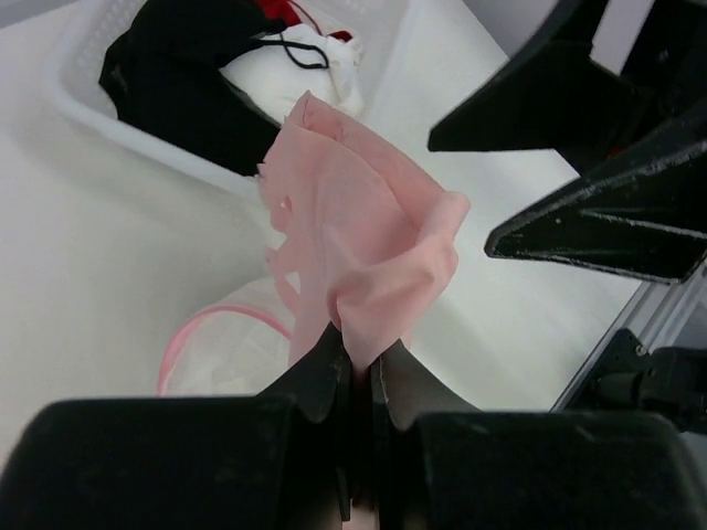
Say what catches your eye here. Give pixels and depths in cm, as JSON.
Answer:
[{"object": "bra", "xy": [366, 232], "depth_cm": 11.8}]

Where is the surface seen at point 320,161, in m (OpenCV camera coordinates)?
(-0.013, -0.036, 0.149)

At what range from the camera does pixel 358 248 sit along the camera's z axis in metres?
0.12

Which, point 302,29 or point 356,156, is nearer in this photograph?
point 356,156

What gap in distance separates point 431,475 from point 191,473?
17 millimetres

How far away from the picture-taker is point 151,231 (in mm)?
428

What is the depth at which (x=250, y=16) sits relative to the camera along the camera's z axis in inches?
15.95

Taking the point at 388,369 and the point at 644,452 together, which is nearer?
the point at 644,452

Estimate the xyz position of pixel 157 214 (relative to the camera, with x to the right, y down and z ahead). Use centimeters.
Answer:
(-20.4, -5.1, 43.3)

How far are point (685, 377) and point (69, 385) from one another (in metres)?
0.59

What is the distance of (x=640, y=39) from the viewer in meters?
0.20

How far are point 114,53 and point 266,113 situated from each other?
13.9cm

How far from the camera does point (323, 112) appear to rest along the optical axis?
0.533 ft

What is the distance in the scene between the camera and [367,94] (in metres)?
0.45

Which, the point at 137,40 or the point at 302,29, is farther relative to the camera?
the point at 302,29

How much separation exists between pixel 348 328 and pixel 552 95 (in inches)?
7.77

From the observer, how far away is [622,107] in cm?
20.3

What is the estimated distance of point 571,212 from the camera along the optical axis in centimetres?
16.3
